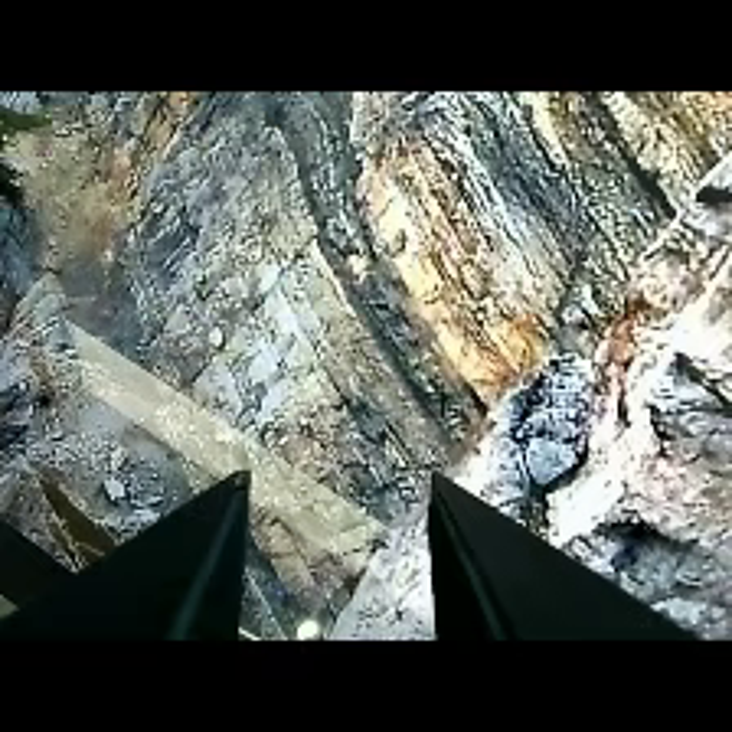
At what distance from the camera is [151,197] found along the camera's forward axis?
36.2 cm

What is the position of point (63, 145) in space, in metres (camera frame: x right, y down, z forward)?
(-0.126, -0.129, 0.373)

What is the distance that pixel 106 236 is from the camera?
0.374 m

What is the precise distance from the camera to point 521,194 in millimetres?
304

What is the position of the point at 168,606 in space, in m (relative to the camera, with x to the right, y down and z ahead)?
(-0.021, 0.029, 0.107)

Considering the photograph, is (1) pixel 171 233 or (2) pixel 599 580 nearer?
(2) pixel 599 580

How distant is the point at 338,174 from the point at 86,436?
0.190m

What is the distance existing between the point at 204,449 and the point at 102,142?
15.8cm

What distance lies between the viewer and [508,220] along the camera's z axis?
0.308m

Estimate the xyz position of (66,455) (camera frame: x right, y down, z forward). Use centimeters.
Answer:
(-13.6, 2.7, 40.4)

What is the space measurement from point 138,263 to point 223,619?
0.857ft

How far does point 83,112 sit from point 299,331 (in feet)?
0.501

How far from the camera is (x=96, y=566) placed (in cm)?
11.5

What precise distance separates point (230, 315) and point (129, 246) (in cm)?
6.4

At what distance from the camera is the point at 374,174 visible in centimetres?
32.4

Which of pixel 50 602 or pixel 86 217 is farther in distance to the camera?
pixel 86 217

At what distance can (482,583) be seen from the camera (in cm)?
12.4

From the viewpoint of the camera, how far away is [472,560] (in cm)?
12.9

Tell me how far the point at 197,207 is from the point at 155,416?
0.349 feet

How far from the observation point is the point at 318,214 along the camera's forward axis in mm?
336

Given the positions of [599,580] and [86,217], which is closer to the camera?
[599,580]
